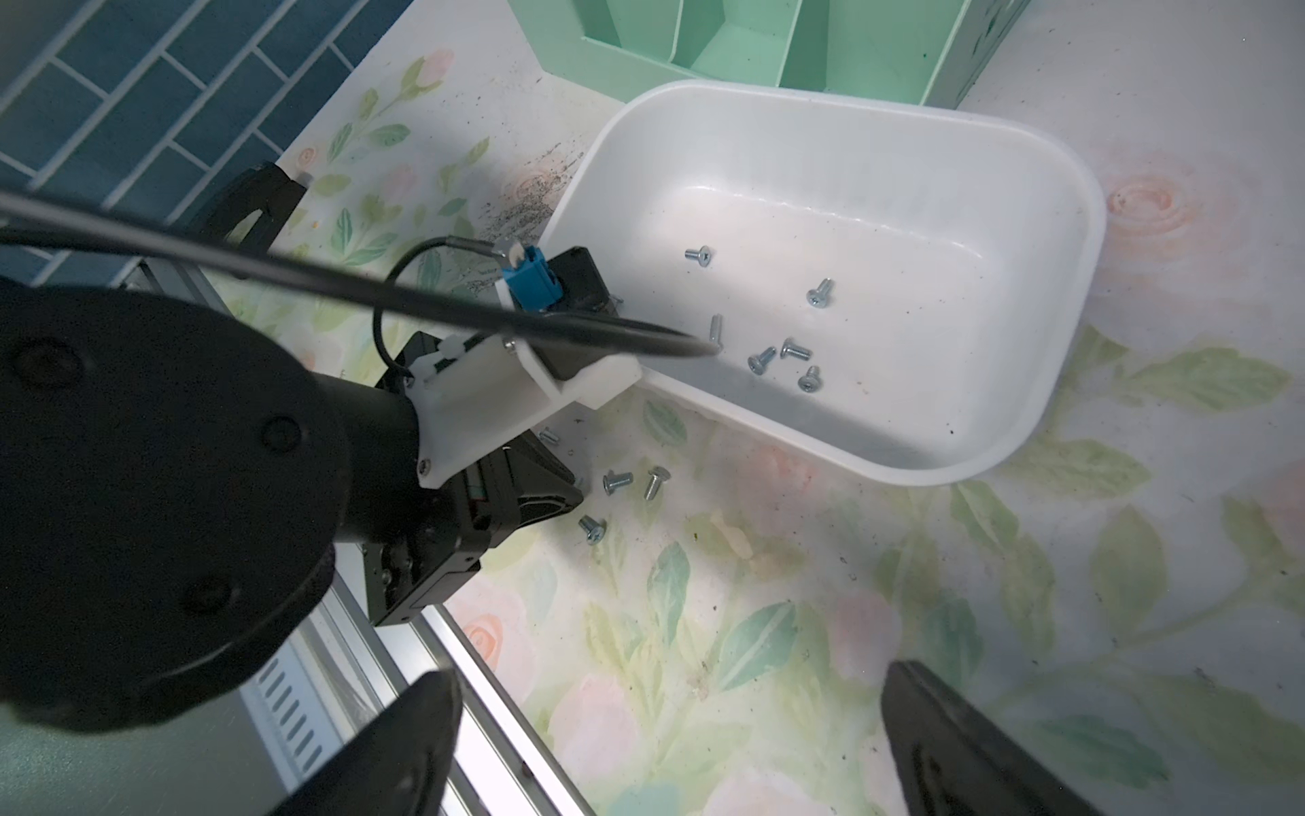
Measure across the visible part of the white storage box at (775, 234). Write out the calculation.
Real size ≈ 24.6 cm
Endpoints: (584, 159), (1067, 349)
Size in the image = √((1067 − 584)² + (349 − 159)²) = 519 px
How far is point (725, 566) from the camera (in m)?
0.246
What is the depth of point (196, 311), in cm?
7.4
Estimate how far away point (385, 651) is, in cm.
28.8
